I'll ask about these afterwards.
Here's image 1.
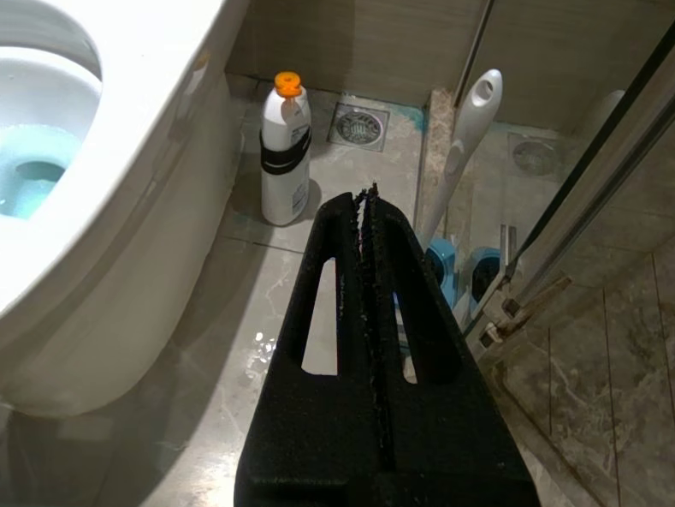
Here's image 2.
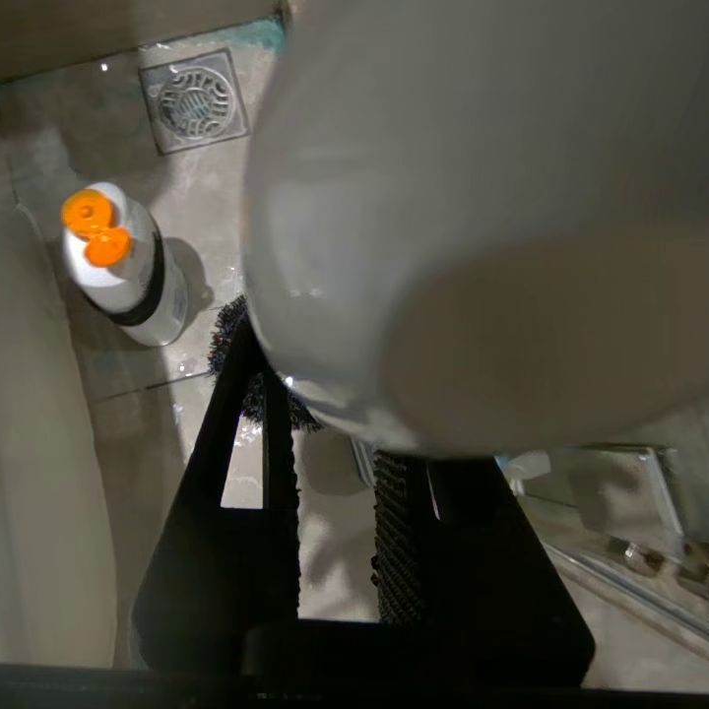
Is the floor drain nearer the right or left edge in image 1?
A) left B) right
B
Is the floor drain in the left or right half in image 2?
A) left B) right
A
